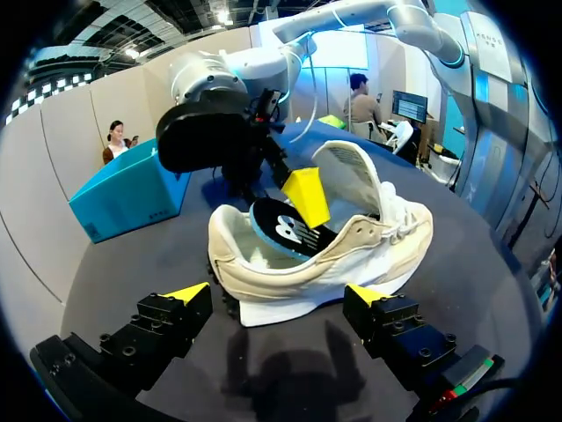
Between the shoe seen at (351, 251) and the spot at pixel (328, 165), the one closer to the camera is the shoe seen at (351, 251).
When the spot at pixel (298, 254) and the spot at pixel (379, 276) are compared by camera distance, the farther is the spot at pixel (379, 276).
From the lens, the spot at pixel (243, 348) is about 0.152 m away.
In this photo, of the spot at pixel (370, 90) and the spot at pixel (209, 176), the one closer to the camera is the spot at pixel (209, 176).
